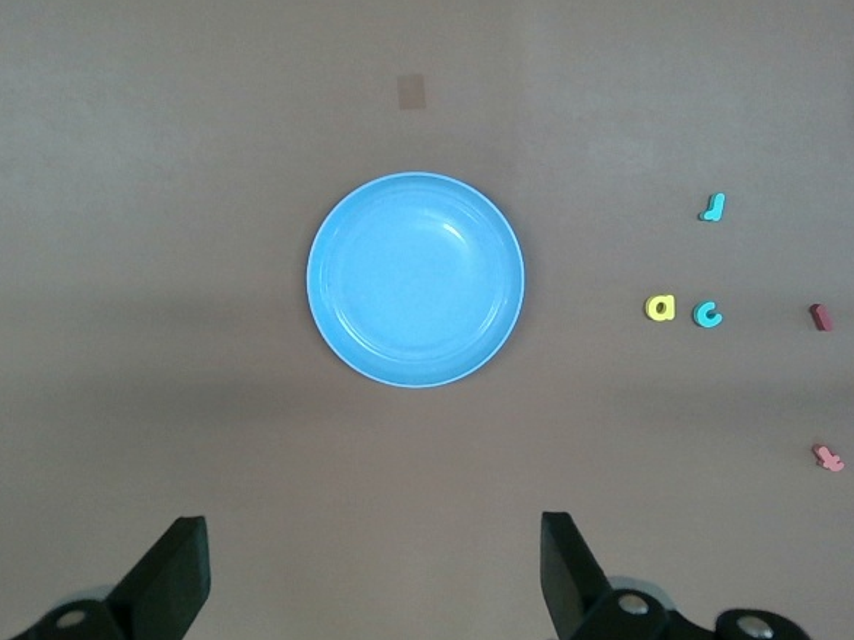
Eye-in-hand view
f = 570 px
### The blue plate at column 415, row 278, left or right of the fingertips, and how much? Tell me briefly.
0.5 inches right or so.

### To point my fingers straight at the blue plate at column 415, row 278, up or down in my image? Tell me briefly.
I'd say up.

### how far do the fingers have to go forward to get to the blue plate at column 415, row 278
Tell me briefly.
Around 14.9 inches to go.

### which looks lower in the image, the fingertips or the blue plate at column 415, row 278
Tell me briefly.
In the image, the fingertips appear lower than the blue plate at column 415, row 278.

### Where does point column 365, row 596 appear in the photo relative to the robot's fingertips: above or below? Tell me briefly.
Point column 365, row 596 appears below the robot's fingertips in the photo.

